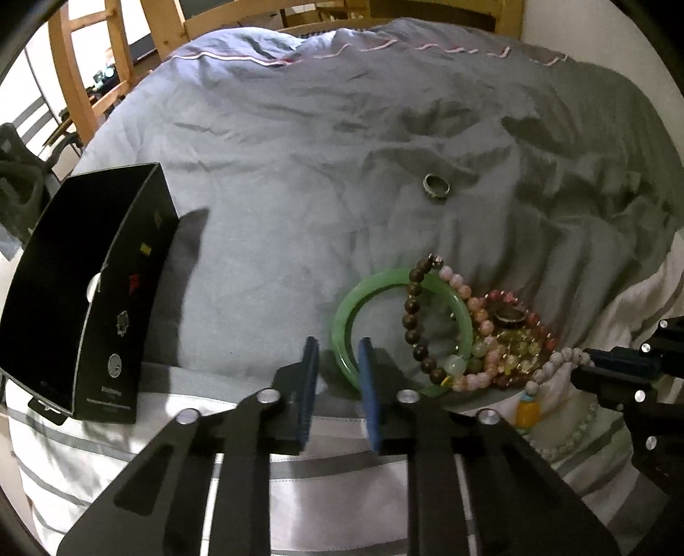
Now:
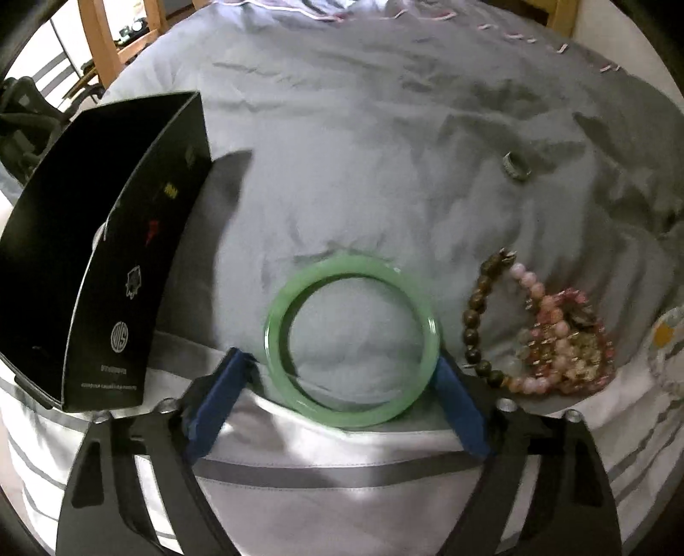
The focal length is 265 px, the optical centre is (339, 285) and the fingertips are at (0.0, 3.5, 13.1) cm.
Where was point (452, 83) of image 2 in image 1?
[381, 116]
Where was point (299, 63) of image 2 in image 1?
[245, 119]
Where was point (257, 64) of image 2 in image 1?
[210, 123]
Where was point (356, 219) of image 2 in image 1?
[289, 258]
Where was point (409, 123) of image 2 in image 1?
[334, 166]
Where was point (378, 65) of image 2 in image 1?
[313, 112]
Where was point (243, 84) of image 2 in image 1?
[199, 145]
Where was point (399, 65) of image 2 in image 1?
[333, 107]
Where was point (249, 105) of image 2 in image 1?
[204, 165]
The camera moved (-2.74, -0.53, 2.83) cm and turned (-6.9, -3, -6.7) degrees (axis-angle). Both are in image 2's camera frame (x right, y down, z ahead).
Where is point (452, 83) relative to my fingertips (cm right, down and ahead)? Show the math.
Match in image 1: (381, 116)
Lens distortion: too large to triangulate
Depth: about 16.3 cm
Right of the camera: about 9.8 cm
Down from the camera: about -17.5 cm
From the fingertips = (right, down, depth) - fingertips = (9.8, -17.5, 16.3) - (0.0, 3.5, 13.1) = (9.8, -21.0, 3.2) cm
If I closed now, would that point be between the fingertips? no
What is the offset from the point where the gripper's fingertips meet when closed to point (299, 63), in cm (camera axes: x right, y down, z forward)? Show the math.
Match in image 1: (245, 119)
Lens distortion: too large to triangulate
Depth: about 18.0 cm
Right of the camera: about -3.8 cm
Down from the camera: about -20.7 cm
From the fingertips = (right, down, depth) - fingertips = (-3.8, -20.7, 18.0) - (0.0, 3.5, 13.1) = (-3.8, -24.2, 4.9) cm
If I closed now, would that point be between the fingertips? no
